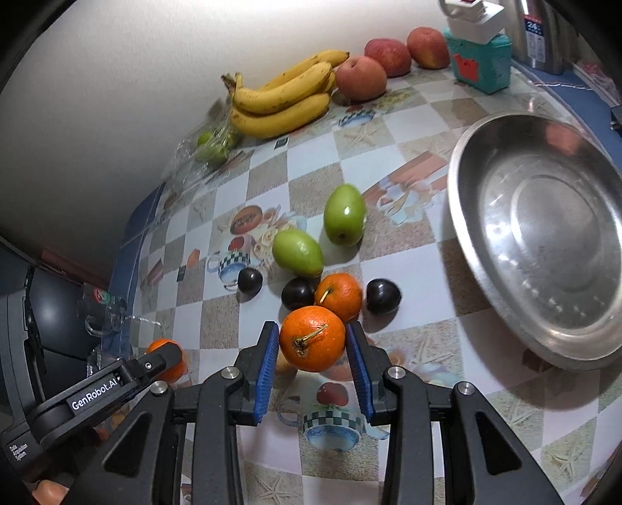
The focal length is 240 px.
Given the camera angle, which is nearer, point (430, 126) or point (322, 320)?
point (322, 320)

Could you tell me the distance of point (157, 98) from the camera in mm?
338

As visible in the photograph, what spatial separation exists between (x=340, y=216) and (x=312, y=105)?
0.695 feet

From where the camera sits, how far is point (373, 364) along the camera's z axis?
79mm

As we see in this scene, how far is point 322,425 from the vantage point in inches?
6.23

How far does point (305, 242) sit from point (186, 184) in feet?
1.263

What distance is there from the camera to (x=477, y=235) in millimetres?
142

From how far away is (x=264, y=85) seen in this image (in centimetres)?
29.9

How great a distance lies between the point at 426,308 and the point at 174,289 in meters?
0.329

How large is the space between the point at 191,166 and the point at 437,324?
451mm

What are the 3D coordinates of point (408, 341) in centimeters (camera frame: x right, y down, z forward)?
(7.1, 5.4, 15.6)

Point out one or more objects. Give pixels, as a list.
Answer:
- teal box (482, 64)
- steel bowl (544, 233)

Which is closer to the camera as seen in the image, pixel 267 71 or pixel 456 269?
pixel 456 269

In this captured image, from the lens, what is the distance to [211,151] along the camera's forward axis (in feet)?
1.155

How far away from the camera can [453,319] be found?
0.145 metres

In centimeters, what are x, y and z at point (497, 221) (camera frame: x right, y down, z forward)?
(15.2, -3.7, 14.7)

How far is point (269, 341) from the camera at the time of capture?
9.9 centimetres

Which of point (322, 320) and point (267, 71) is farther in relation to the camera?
point (267, 71)
